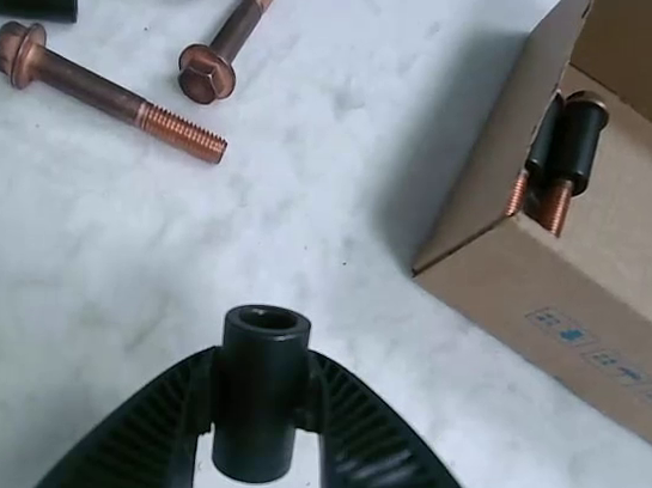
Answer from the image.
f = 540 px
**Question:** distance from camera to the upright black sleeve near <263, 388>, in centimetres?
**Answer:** around 11.5 cm

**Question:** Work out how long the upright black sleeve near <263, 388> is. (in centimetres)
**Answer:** around 4.1 cm

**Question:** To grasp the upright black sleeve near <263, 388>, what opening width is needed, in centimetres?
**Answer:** around 2.0 cm

